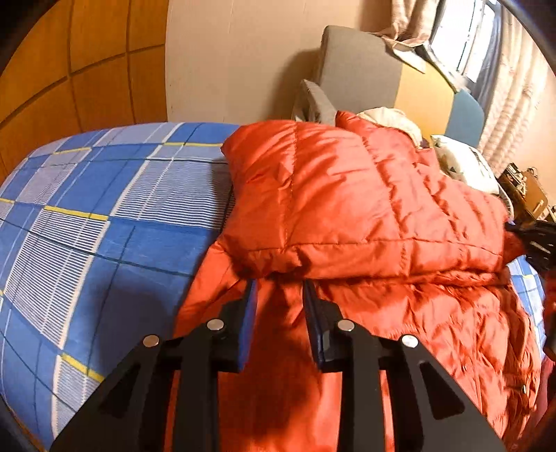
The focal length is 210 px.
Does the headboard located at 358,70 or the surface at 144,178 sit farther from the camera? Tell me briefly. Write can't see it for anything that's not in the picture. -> That would be the headboard located at 358,70.
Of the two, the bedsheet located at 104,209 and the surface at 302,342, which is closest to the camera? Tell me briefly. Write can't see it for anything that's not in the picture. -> The surface at 302,342 is nearer the lens.
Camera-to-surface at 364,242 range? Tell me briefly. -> Looks like 13.6 cm.
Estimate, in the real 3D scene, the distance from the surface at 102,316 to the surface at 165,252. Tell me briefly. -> Around 8.9 cm.
